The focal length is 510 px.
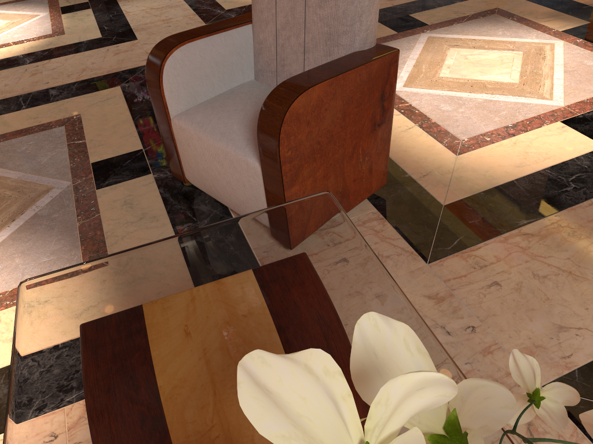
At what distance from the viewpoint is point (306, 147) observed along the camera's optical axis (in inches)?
61.3

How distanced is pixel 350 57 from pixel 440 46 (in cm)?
167

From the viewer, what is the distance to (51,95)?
3.02 m

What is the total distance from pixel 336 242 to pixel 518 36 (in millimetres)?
2602

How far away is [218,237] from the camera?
1150 mm

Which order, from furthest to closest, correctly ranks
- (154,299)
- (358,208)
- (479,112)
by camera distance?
(479,112)
(358,208)
(154,299)

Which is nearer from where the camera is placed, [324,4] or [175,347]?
[175,347]

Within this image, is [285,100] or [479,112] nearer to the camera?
[285,100]

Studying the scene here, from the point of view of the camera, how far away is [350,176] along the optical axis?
1.79 meters

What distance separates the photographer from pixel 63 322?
0.99m

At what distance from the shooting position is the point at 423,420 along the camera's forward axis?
1.21ft

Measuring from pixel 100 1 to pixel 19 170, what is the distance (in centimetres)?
269

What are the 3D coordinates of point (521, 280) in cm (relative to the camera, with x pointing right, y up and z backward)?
(71, -25, -161)

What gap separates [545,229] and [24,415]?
1630mm

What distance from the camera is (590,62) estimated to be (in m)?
2.76

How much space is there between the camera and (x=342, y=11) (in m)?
1.64

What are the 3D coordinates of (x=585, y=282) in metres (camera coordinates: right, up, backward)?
(0.89, -0.25, -1.58)

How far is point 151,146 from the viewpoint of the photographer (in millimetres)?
2458

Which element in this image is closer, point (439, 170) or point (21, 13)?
point (439, 170)

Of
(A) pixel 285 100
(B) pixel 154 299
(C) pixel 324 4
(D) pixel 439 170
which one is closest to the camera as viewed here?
(B) pixel 154 299

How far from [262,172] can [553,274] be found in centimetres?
97

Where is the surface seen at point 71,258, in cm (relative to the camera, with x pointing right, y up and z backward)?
(-82, -21, -188)

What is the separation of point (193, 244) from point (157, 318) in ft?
0.67
